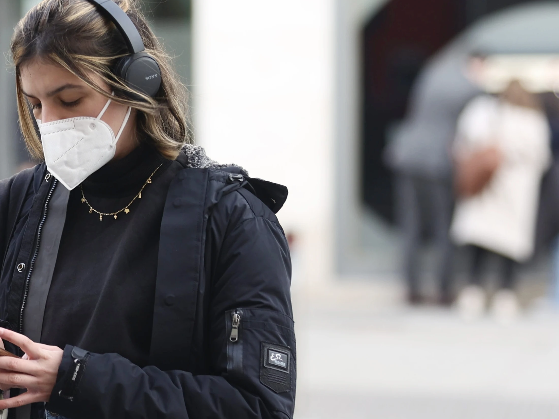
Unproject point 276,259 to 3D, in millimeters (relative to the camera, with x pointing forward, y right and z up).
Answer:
(3537, -5, -94)

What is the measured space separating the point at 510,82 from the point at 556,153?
94 cm

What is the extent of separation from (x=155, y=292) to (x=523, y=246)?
12980 millimetres

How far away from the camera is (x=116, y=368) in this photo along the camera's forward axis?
332 cm

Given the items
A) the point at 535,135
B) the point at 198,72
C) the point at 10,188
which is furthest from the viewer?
the point at 198,72

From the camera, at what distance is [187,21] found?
20.0 m

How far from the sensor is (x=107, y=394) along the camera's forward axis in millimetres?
3282

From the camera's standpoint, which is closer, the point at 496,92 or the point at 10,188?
the point at 10,188

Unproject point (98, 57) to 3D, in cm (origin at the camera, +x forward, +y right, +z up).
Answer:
(353, -34, 28)

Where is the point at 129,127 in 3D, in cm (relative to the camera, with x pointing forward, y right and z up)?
(374, -30, 16)

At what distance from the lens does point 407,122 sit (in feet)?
61.9

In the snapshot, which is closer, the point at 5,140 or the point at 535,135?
the point at 535,135

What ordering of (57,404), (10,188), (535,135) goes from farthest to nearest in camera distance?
1. (535,135)
2. (10,188)
3. (57,404)

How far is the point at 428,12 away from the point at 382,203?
6.51 feet

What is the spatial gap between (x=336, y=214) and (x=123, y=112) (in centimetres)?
1542

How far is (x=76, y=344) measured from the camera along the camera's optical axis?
11.6ft

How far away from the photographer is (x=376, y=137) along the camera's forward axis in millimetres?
19151

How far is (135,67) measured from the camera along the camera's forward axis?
357 cm

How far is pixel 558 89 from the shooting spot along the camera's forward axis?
18246 millimetres

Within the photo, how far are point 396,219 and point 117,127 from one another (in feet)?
51.0

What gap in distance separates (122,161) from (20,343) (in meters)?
0.57

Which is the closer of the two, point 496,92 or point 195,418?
point 195,418

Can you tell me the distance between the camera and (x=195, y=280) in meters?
3.43
